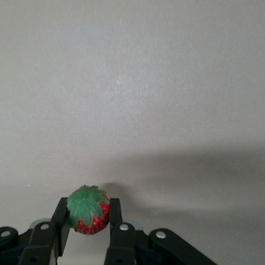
**More than 5 centimetres wide: is that true of the small red strawberry @ (89, 216)? Reply YES or NO.**
NO

